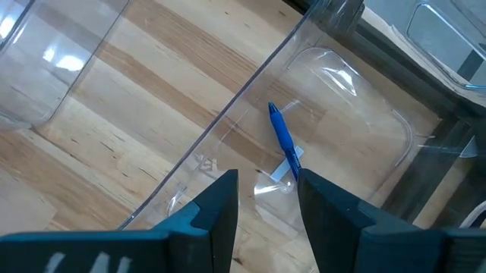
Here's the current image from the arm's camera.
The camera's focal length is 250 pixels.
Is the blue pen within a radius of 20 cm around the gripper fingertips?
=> Yes.
